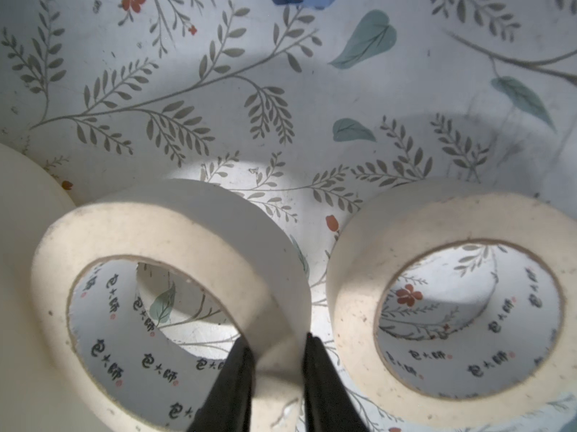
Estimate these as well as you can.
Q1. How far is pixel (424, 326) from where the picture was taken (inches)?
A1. 6

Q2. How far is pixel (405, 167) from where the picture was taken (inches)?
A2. 5

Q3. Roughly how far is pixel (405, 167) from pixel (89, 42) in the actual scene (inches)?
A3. 7

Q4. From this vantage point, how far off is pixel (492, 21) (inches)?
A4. 4

